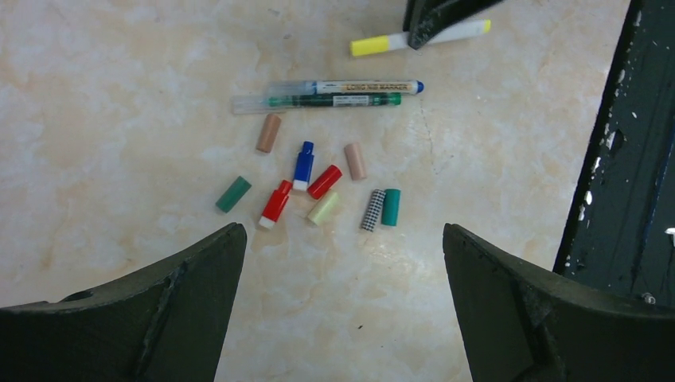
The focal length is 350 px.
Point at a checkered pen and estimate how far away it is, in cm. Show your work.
Location: (371, 216)
Opposite edges: (367, 230), (380, 189)
Size in the image = √((380 − 367)² + (230 − 189)²) = 43 px
Physical size ≈ 3.5 cm
Depth = focal length × physical size ÷ size in the image = 350 × 3.5 ÷ 43 = 28.5 cm
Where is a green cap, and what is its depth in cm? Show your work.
Location: (226, 203)
Opposite edges: (220, 209), (245, 180)
Size in the image = √((245 − 220)² + (209 − 180)²) = 38 px
Physical size ≈ 3.0 cm
Depth = focal length × physical size ÷ size in the image = 350 × 3.0 ÷ 38 = 27.6 cm
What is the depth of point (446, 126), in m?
0.304
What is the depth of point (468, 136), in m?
0.305
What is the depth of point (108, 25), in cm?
28.4
